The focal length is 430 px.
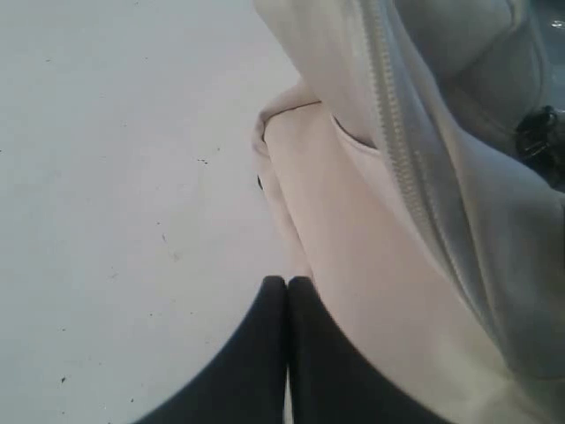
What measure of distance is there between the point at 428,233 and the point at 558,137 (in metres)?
0.074

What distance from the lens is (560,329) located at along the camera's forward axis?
0.412ft

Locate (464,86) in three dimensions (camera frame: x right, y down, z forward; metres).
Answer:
(0.058, -0.033, 0.137)

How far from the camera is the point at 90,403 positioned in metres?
0.204

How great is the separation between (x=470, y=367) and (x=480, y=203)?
0.392 ft

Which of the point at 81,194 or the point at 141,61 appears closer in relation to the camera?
the point at 81,194

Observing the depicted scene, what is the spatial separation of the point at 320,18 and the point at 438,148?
0.047m

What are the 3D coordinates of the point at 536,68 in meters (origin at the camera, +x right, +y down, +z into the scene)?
(0.082, -0.040, 0.142)

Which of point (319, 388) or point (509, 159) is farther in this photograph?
point (509, 159)

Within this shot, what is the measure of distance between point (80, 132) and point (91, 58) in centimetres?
11.2

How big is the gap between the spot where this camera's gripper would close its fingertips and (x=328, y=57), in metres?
0.070

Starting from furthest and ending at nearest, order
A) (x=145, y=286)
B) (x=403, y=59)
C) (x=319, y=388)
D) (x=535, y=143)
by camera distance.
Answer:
(x=145, y=286) → (x=535, y=143) → (x=403, y=59) → (x=319, y=388)

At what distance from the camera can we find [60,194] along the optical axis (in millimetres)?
293

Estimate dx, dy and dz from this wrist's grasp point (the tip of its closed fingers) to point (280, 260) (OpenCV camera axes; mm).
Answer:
(-2, 8, 136)

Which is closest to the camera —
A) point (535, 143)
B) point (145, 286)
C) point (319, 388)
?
point (319, 388)

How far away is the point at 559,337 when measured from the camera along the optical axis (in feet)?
0.415

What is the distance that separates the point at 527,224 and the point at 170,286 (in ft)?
0.608

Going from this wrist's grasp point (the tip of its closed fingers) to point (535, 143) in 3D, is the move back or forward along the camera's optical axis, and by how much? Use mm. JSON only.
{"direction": "forward", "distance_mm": 35}

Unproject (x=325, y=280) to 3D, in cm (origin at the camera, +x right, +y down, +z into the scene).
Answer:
(2.4, 4.8, 23.9)

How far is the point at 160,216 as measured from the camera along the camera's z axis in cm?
27.9

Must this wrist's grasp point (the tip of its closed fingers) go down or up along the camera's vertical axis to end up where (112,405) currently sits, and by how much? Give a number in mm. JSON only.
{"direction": "down", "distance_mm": 67}

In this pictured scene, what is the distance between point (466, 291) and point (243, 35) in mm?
381

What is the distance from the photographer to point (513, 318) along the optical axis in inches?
4.81

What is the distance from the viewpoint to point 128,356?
218 millimetres

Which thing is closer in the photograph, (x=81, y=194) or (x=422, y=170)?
(x=422, y=170)

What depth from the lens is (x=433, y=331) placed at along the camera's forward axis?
209mm

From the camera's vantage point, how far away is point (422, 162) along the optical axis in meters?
0.106
